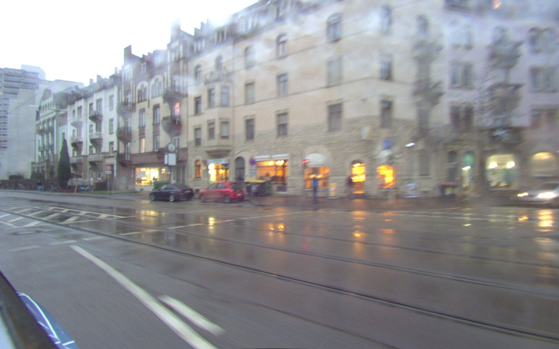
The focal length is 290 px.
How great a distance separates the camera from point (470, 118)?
79.0ft

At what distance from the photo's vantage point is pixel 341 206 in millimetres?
16947

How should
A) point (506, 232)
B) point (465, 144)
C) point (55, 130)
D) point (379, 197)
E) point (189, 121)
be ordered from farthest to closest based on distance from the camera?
point (55, 130) → point (189, 121) → point (465, 144) → point (379, 197) → point (506, 232)

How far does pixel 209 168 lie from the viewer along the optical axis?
3102 centimetres

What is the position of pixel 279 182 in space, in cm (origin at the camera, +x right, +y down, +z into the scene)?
(40, 75, 2592)

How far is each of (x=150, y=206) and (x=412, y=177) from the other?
18718mm

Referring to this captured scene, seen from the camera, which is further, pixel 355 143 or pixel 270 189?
pixel 270 189

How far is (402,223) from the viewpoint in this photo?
9.69 m

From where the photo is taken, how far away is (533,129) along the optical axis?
2447 centimetres

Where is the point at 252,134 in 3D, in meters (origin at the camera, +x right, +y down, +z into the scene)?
(-2.19, -3.63, 27.96)

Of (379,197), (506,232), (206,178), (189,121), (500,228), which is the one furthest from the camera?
(189,121)

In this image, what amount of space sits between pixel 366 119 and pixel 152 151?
28.2 metres

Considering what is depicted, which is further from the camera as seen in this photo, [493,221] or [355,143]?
[355,143]

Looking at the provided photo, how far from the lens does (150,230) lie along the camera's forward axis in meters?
37.2

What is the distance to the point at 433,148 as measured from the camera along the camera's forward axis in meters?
22.7

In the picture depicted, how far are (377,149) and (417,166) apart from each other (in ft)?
13.2

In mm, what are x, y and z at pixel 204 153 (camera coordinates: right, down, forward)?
(-7667, -2127, 31467)

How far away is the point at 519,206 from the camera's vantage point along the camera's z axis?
57.1 feet

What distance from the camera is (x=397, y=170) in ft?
71.0

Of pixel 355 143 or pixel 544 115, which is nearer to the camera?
pixel 355 143

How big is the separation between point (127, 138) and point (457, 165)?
3948 cm

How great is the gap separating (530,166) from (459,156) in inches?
260

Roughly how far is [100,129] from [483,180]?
5054 cm
